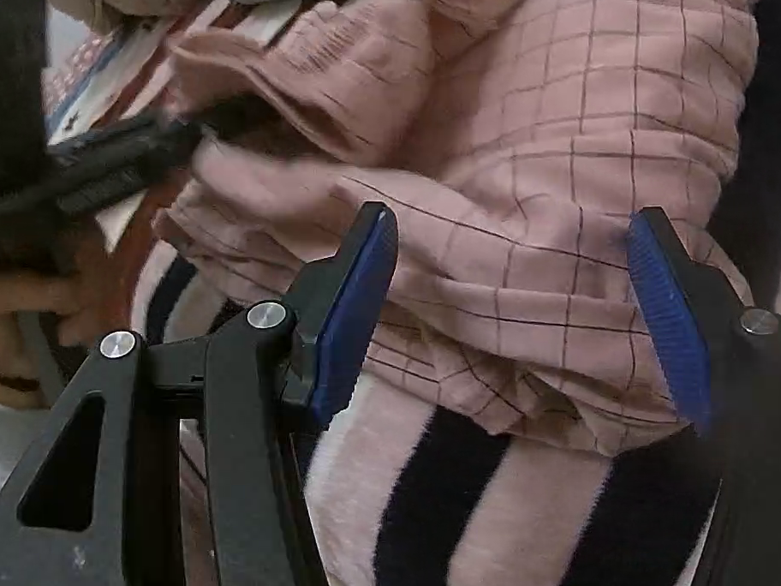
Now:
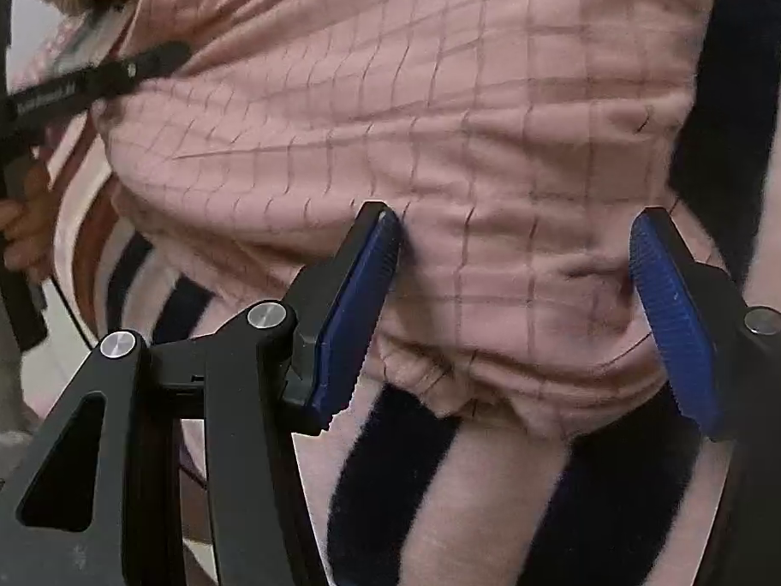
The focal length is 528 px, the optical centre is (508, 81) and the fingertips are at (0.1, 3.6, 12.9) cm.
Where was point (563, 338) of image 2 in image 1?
[600, 357]
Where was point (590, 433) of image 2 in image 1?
[634, 450]
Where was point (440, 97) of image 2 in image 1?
[489, 135]
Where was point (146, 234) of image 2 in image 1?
[189, 258]
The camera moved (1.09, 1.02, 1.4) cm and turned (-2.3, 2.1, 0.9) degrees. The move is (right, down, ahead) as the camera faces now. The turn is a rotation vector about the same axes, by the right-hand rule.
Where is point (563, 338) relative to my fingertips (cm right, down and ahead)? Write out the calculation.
Same point in image 1: (600, 357)
Lens distortion: too large to triangulate
Estimated depth ≈ 11.0 cm
Right of the camera ≈ 1.3 cm
Down from the camera ≈ 5.9 cm
Offset = (right, down, depth) − fingertips = (1.3, 5.9, 11.0) − (0.1, 3.6, 12.9) = (1.2, 2.3, -1.9) cm
Would closing now pinch that exact spot? maybe
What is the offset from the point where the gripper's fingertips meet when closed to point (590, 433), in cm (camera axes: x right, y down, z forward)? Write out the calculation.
Same point in image 1: (634, 450)
Lens distortion: too large to triangulate
Estimated depth ≈ 11.6 cm
Right of the camera ≈ 2.2 cm
Down from the camera ≈ 9.3 cm
Offset = (right, down, depth) − fingertips = (2.2, 9.3, 11.6) − (0.1, 3.6, 12.9) = (2.1, 5.7, -1.3) cm
Would closing now pinch that exact spot? no
